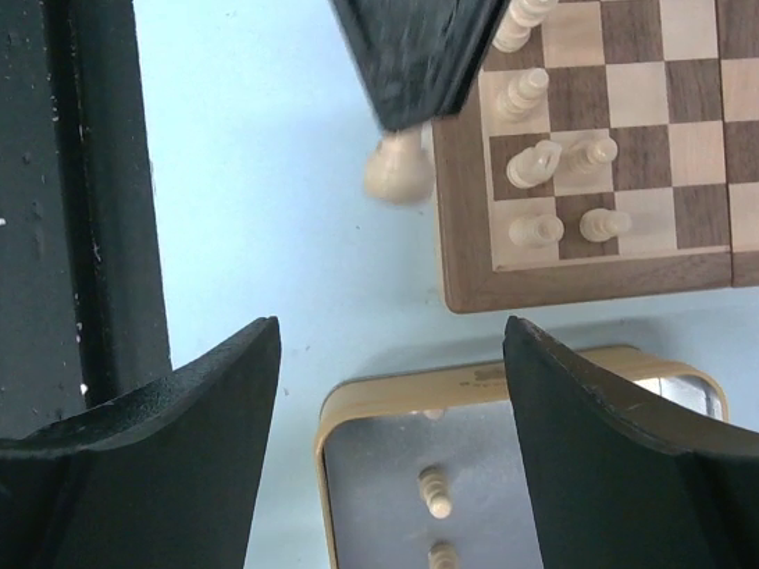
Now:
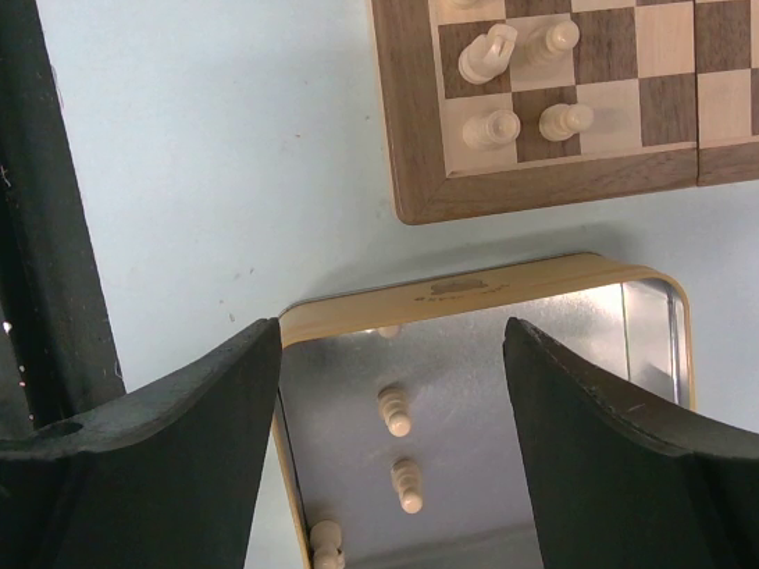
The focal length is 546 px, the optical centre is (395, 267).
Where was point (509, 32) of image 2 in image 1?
[555, 148]
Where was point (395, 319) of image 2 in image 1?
[442, 402]
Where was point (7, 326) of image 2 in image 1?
[84, 388]
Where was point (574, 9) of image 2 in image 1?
[612, 125]
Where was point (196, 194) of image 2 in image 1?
[263, 275]
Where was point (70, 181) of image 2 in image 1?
[153, 259]
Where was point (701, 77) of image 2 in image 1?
[732, 187]
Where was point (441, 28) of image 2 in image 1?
[492, 139]
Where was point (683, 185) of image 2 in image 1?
[718, 286]
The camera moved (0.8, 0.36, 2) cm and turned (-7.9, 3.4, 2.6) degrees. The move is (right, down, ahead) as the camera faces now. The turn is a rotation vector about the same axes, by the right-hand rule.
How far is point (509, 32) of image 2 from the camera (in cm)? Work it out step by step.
Match in image 1: (555, 148)
Lens distortion: small
Without the rotation = (555, 148) rotated by (7.9, -3.4, -2.6) degrees = (519, 62)
Shift in y = 62 - 32 = 30 px
Pixels from centre = 62 - 267 = -205 px
Depth = (focal length * move down - pixels from centre * move ahead) / shift = (546 * 0.36 - (-205) * 2) / 30 = (196.56 - (-410)) / 30 = 606.56 / 30 = 20.2 cm
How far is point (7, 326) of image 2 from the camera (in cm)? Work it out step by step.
Match in image 1: (84, 388)
Lens distortion: small
Without the rotation = (84, 388) rotated by (7.9, -3.4, -2.6) degrees = (52, 329)
Shift in x = 52 - 7 = 45 px
Pixels from centre = 52 - 395 = -343 px
Depth = (focal length * move right - pixels from centre * move ahead) / shift = (546 * 0.8 - (-343) * 2) / 45 = (436.8 - (-686)) / 45 = 1122.8 / 45 = 25.0 cm
